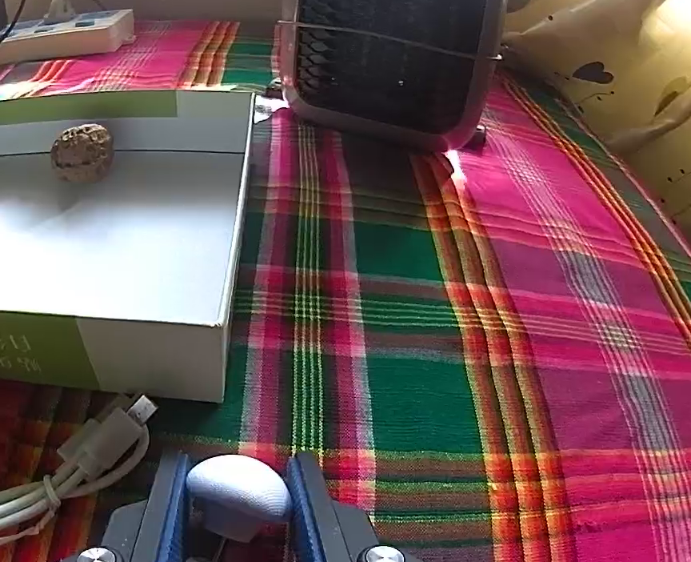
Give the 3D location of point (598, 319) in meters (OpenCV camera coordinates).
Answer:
(0.118, 0.013, 0.206)

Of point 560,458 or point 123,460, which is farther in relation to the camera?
point 560,458

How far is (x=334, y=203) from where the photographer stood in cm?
22.5

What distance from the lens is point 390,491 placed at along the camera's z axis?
0.425 ft

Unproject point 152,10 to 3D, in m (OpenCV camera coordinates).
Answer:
(-0.198, -0.316, 0.471)

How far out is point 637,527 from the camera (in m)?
0.13

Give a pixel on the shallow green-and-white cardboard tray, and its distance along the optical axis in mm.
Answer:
(157, 357), 119 mm

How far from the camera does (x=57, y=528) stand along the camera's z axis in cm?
10.0

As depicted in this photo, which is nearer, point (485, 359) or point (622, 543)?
point (622, 543)

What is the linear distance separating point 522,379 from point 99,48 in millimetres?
404

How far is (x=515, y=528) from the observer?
5.01 inches

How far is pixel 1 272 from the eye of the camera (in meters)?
0.16

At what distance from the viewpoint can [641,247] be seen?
0.27 metres

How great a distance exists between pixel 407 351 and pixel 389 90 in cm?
14.8

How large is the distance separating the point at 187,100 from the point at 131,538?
0.645 feet

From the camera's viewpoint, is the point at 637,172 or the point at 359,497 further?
the point at 637,172

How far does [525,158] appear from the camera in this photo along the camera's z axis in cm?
31.5

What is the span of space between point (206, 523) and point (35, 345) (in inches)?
2.62

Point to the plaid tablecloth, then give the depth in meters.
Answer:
(517, 365), 0.174 meters
